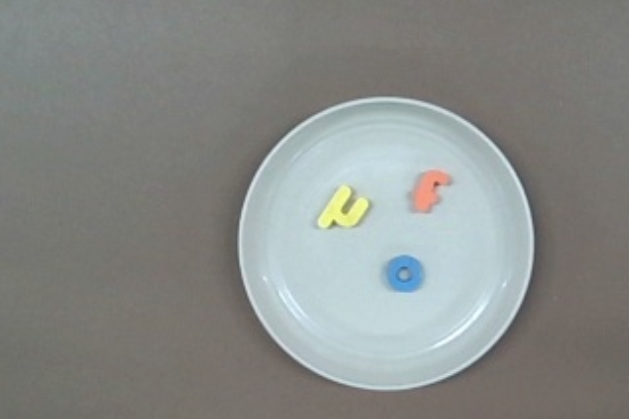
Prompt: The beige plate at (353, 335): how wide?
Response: The width across the beige plate at (353, 335) works out to 200 mm.

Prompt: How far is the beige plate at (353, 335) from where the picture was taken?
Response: As far as I can tell, the beige plate at (353, 335) is 547 mm from the camera.

